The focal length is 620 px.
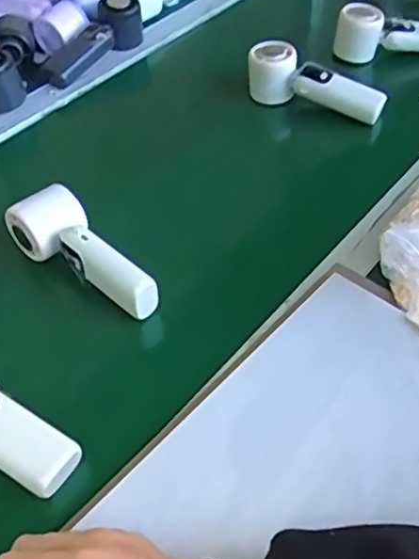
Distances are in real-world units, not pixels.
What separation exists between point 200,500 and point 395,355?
0.614 ft

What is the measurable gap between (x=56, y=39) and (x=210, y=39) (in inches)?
9.90

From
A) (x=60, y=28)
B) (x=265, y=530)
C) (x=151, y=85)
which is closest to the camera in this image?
(x=265, y=530)

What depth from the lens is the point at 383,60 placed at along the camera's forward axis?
95.0 centimetres

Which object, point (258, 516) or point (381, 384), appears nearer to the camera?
point (258, 516)

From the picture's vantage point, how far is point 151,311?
1.747 feet

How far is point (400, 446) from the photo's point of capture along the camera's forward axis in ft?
1.44

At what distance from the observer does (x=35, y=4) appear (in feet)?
2.82

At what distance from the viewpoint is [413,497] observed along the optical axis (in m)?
0.42

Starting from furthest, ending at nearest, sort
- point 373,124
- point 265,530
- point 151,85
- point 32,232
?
point 151,85, point 373,124, point 32,232, point 265,530

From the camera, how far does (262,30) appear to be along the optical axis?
105.6cm

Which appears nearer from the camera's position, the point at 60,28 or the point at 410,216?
the point at 410,216

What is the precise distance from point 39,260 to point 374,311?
1.004 ft

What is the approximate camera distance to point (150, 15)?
898mm

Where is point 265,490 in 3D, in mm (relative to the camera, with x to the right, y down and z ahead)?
(38, 143, 418)

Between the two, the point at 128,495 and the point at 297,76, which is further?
the point at 297,76

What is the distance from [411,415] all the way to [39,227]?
13.93 inches

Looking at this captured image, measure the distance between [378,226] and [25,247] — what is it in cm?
33.5

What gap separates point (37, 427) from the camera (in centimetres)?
45.2

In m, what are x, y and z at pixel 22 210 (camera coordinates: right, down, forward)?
(-0.168, -0.062, 0.571)

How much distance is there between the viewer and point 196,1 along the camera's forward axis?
0.96 metres

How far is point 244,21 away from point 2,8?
0.38m

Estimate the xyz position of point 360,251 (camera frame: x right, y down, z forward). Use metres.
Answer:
(0.138, -0.025, 0.566)
